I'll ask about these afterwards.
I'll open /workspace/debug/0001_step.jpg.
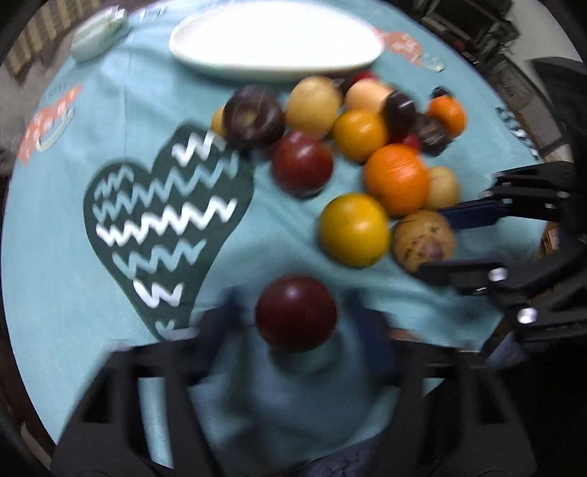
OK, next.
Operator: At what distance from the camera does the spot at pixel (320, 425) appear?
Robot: 10 cm.
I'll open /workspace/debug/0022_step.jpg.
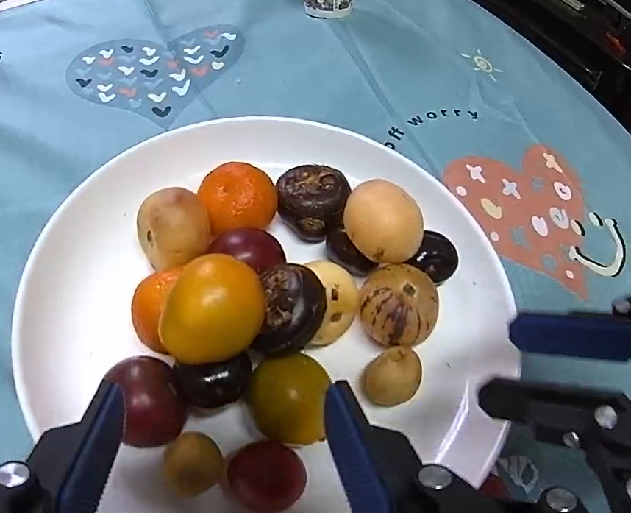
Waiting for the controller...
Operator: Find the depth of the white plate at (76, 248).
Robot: 21 cm.
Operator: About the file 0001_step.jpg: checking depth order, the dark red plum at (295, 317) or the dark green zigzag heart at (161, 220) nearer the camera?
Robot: The dark red plum.
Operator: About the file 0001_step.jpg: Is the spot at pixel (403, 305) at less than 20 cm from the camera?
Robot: Yes.
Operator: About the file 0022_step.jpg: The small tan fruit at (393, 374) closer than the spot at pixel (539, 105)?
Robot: Yes.
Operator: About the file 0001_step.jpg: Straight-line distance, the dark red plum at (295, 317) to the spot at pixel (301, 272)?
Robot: 4 cm.
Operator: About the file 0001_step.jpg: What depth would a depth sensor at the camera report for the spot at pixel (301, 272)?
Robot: 13 cm.
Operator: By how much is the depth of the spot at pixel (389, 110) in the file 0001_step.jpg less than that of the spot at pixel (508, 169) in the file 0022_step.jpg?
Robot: 22 cm.
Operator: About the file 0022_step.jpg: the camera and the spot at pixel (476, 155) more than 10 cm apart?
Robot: Yes.
